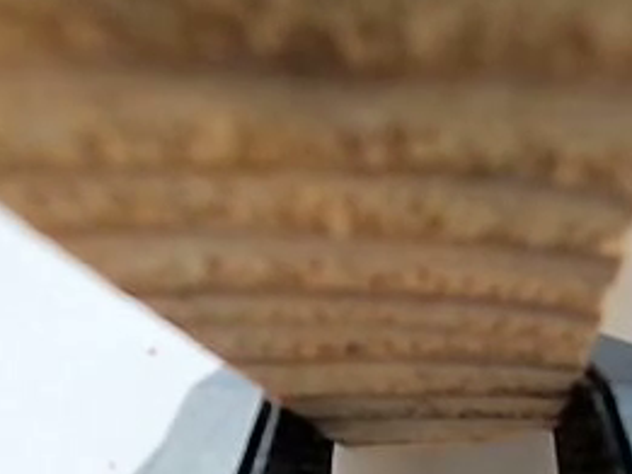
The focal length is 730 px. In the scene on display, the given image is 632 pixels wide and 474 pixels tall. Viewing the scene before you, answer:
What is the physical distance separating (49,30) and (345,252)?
0.077ft

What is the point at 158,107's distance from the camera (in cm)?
4.5

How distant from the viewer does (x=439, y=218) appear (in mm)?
52

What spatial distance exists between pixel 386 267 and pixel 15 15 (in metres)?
0.028

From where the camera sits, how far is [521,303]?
0.187 feet

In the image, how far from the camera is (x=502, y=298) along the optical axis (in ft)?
0.186

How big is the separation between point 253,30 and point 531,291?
0.029 metres

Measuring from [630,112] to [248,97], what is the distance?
22 millimetres

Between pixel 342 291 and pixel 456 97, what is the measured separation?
0.068 feet

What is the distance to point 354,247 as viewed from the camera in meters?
0.055

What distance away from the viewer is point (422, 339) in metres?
0.062

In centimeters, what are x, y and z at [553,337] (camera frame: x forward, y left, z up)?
(6.2, -2.1, -0.9)

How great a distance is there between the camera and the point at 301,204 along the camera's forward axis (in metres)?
0.052

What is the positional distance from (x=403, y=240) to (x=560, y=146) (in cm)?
1.4

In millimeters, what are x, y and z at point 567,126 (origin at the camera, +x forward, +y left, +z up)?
(43, -15, 7)

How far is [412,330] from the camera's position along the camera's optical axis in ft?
0.198

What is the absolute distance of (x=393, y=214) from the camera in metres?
0.052

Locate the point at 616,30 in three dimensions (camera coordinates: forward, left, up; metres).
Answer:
(0.038, -0.016, 0.011)
